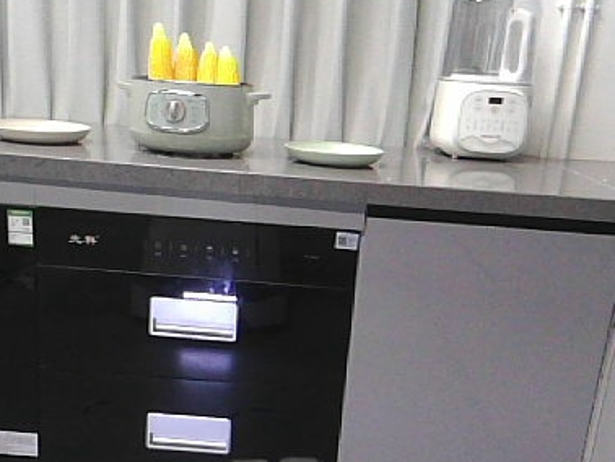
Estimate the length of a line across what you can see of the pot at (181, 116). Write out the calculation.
Actual size ≈ 24.7 cm
Edge pixels: (129, 113), (252, 121)
Apparent size = √((252 - 129)² + (121 - 113)²) = 123 px
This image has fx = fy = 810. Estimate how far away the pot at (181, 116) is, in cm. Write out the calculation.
Depth = focal length · actual size / apparent size = 810 · 24.7 / 123 = 162.7 cm
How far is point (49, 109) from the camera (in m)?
2.028
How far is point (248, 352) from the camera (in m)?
1.515
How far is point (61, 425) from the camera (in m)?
1.602
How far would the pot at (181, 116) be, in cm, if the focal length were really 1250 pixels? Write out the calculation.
Depth = focal length · actual size / apparent size = 1250 · 24.7 / 123 = 251.0 cm
